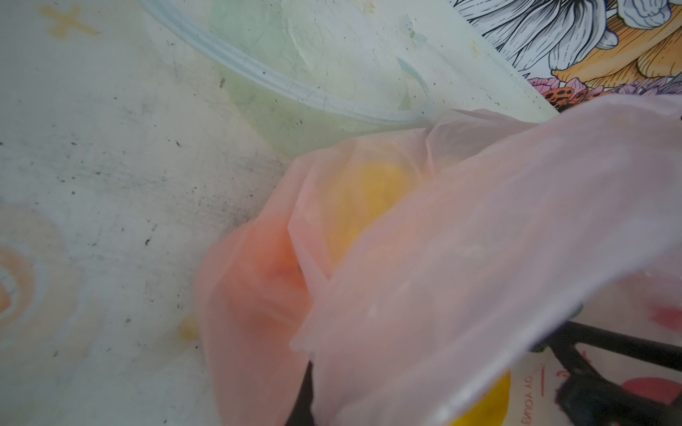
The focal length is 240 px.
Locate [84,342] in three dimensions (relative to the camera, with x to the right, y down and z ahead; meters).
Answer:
(-0.108, 0.055, 0.103)

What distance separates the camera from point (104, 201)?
11.8 cm

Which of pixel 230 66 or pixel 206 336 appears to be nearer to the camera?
pixel 206 336

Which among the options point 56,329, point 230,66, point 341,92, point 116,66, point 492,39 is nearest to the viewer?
point 56,329

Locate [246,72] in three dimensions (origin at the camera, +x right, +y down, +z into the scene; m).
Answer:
(-0.063, -0.091, 0.174)

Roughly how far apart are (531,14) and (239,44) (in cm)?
46.2

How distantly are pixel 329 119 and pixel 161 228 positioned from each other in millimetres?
138

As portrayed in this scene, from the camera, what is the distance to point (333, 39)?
228 millimetres

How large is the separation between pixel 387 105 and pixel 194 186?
189 mm

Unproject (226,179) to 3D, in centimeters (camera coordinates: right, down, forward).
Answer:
(-6.6, -1.5, 14.8)

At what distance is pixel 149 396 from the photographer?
0.109m

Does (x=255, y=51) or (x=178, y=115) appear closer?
(x=178, y=115)

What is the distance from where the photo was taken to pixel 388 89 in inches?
9.76

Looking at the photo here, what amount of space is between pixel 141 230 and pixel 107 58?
0.095 meters

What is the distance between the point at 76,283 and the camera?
0.106m

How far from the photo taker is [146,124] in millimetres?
135

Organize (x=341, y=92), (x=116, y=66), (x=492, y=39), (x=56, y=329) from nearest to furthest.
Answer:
(x=56, y=329)
(x=116, y=66)
(x=341, y=92)
(x=492, y=39)

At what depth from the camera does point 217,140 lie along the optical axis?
0.152 meters

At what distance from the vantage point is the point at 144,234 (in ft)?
0.400

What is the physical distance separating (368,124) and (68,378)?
0.764ft

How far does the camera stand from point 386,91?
9.69 inches

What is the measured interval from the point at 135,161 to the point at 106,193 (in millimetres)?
20

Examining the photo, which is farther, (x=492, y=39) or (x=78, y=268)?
(x=492, y=39)
